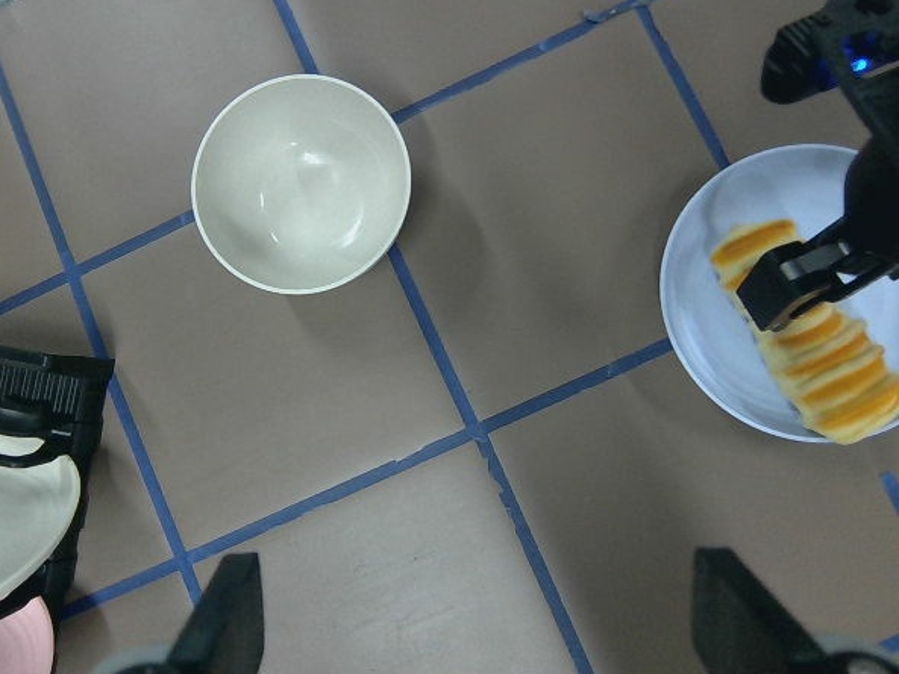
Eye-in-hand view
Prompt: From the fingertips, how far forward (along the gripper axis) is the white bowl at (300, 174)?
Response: 38.7 centimeters

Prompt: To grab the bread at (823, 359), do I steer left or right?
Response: right

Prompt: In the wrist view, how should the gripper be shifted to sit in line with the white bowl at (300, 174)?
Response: 10.4 centimeters to the left, then 11.9 centimeters up

